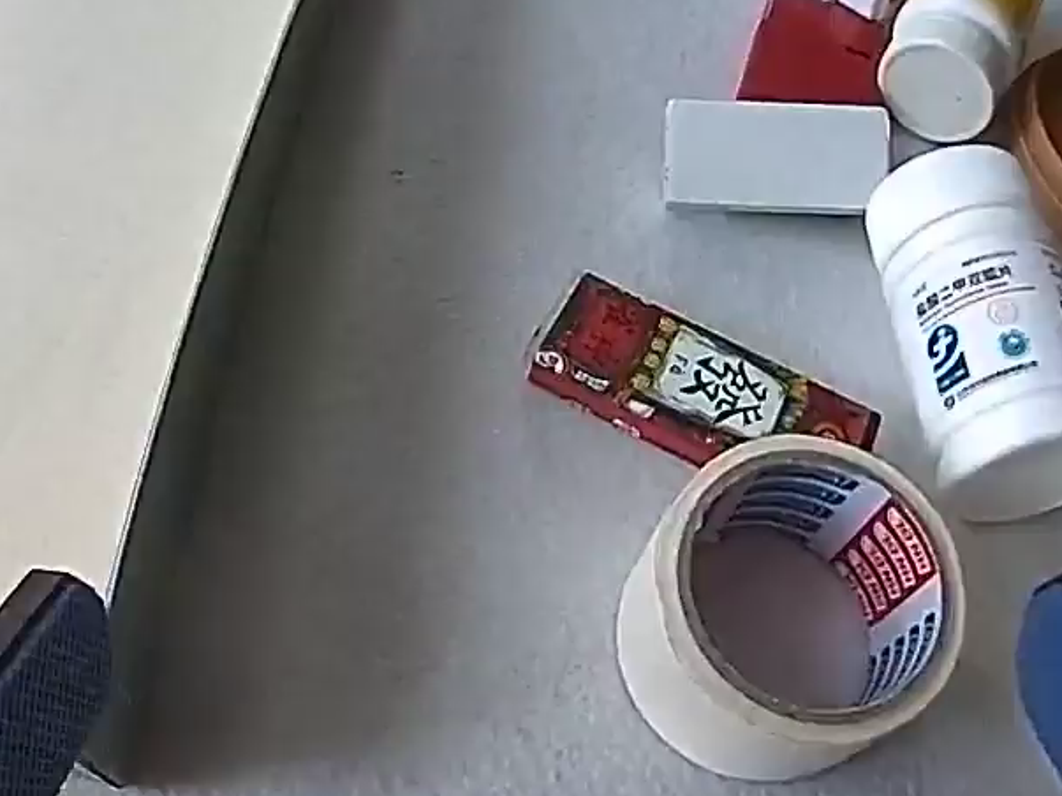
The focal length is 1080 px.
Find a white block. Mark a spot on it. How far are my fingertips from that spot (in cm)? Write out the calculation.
Where the fingertips would meet: at (559, 553), depth ≈ 13.1 cm
White block: at (730, 155), depth ≈ 22.8 cm
Forward = object depth - fingertip depth = 22.8 - 13.1 = 9.7 cm
Right of the fingertips ≈ 3.6 cm
Down from the fingertips ≈ -6.0 cm
Total distance = √(forward² + right² + down²) = √(9.7² + 3.6² + (-6.0)²) = 12.0 cm
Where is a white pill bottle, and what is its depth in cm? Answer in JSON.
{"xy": [1024, 425], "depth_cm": 17.5}
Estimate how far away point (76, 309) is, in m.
0.19
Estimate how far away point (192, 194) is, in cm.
21.3
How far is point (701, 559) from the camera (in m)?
0.19
